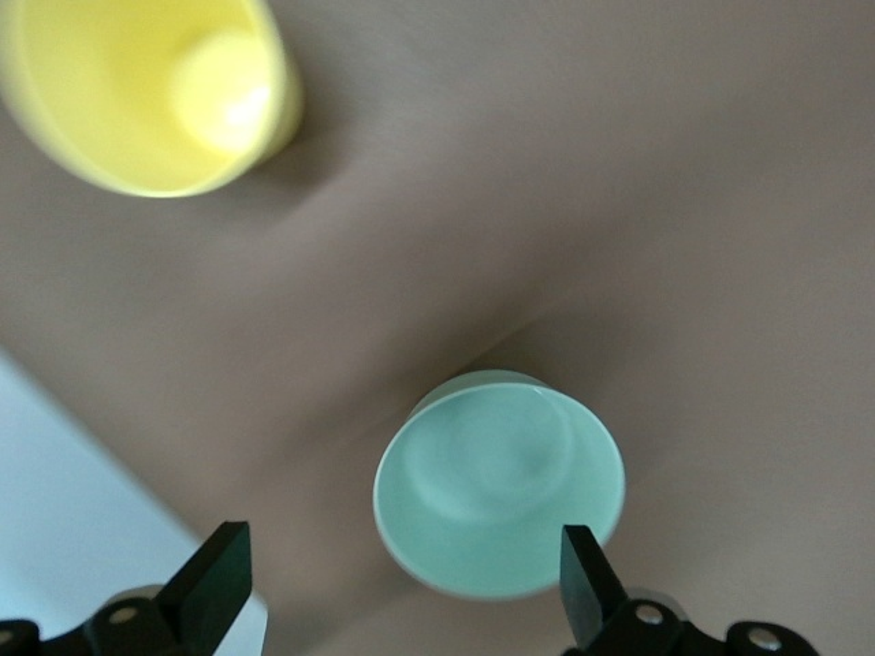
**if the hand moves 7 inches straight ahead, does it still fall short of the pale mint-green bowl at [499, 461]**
No.

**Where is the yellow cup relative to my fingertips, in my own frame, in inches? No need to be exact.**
4 left / 6 up / 2 forward

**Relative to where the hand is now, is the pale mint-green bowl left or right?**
right

